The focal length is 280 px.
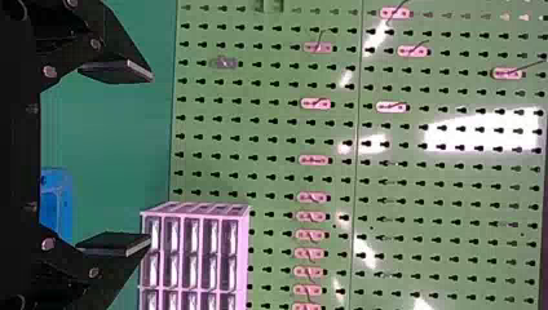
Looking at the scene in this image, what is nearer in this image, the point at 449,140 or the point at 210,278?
the point at 210,278

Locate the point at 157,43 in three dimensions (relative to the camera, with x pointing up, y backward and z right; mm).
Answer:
(258, -629, -264)

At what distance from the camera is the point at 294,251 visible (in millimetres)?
742

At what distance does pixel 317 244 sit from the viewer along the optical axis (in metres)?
0.741

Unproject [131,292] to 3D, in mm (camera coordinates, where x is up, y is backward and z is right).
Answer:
(-281, -573, -294)

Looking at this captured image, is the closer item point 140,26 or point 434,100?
point 140,26

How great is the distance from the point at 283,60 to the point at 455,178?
0.552m

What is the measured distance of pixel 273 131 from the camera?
741mm

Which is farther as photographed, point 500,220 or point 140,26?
point 500,220

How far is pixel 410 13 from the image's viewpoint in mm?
736

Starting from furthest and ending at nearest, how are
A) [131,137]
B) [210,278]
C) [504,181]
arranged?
[504,181], [210,278], [131,137]

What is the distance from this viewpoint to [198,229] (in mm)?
591

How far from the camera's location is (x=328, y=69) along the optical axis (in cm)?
76.0

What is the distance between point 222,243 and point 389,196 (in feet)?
1.462

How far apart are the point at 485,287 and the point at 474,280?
27 mm

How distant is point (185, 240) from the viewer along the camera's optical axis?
59.5 centimetres

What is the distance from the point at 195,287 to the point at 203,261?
5.9cm

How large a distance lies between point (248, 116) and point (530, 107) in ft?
2.426

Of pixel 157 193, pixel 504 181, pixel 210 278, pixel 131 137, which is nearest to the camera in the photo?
pixel 131 137

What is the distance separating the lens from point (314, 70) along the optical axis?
73.6 centimetres

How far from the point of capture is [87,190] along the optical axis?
0.418m

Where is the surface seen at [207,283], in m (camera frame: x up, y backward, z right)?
(-0.273, -0.598, -0.142)

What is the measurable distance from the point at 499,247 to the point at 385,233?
30.2cm
